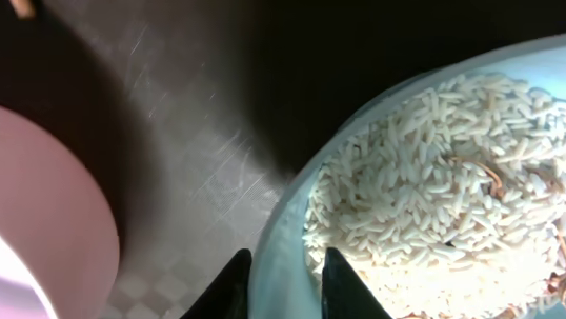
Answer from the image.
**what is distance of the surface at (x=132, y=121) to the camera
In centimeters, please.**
11.5 centimeters

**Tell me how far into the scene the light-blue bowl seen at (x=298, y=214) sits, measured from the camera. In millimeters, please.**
105 millimeters

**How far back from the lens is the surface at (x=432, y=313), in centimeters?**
11.9 centimeters

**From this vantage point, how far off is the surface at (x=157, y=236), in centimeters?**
13.3 centimeters

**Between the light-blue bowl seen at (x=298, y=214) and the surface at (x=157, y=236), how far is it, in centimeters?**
6.2 centimeters

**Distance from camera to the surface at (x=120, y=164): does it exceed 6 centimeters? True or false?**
true

